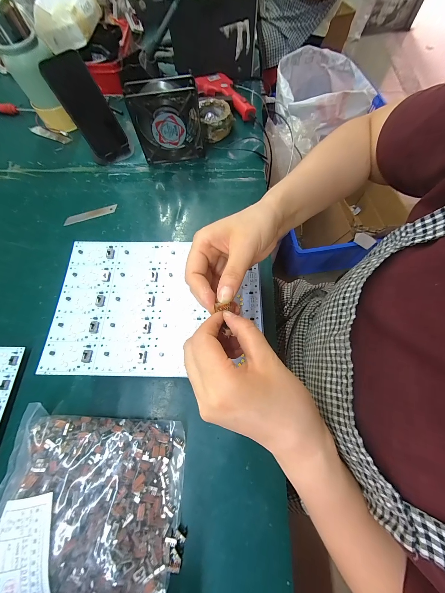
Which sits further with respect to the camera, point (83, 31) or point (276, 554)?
point (83, 31)

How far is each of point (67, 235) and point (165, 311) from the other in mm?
291

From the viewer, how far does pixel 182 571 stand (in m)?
0.236

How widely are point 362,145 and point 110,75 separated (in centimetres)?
58.6

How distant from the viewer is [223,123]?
0.455 metres

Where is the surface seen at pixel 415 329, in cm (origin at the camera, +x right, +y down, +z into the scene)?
(14.0, 2.4, 16.1)

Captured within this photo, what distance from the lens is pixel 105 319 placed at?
257 mm

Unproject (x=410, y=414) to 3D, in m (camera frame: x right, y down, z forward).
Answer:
(0.123, 0.077, 0.146)

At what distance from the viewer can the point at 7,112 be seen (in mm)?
514

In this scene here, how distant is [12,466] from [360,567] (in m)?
0.365

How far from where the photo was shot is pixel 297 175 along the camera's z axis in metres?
0.247

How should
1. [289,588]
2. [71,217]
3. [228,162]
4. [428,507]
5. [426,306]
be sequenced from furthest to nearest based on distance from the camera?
[228,162] → [71,217] → [289,588] → [426,306] → [428,507]

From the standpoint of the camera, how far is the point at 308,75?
0.970m

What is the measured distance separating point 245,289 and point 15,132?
0.649 metres

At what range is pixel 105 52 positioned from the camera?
491mm

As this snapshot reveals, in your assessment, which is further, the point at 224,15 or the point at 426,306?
the point at 224,15

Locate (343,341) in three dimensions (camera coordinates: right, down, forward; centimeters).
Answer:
(9.9, 3.7, 18.1)

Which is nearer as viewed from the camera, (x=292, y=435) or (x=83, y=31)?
(x=292, y=435)

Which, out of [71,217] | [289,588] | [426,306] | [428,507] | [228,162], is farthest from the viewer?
[228,162]

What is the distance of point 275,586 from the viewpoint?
231 mm

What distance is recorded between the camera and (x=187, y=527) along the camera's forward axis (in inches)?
9.96

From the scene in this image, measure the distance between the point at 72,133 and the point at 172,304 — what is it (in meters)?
0.534

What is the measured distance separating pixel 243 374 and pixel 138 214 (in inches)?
15.06
